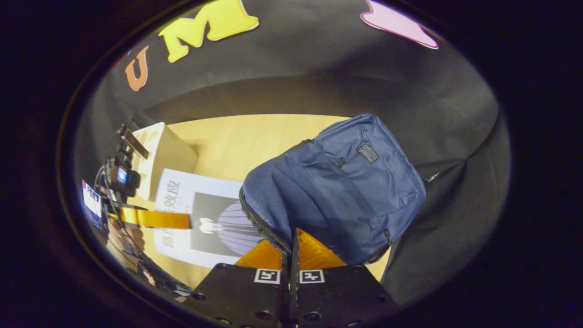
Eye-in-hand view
Need depth of the schoolbag at <337, 191> from the camera.
A) 4.4 centimeters
B) 12.5 centimeters
C) 7.4 centimeters
D) 21.2 centimeters
Answer:
D
Need depth of point <248, 90> from the camera.
A) 36.1 centimeters
B) 22.9 centimeters
C) 14.5 centimeters
Answer:
A
Need depth of point <340, 105> from the camera.
A) 81.2 centimeters
B) 37.7 centimeters
Answer:
B
Need depth of point <228, 110> from the camera.
A) 31.2 centimeters
B) 48.1 centimeters
Answer:
B
Need depth of point <288, 136> from the camera.
A) 94.7 centimeters
B) 43.8 centimeters
Answer:
B
Need depth of point <229, 126> from the camera.
A) 8.8 centimeters
B) 49.3 centimeters
C) 27.8 centimeters
D) 15.6 centimeters
Answer:
B
In this picture, how far from the camera is point <354, 274>?
A) 11.6 centimeters
B) 6.2 centimeters
Answer:
B
is the camera less than 90 centimeters away from point <221, 156>
A) Yes
B) No
Answer:
A
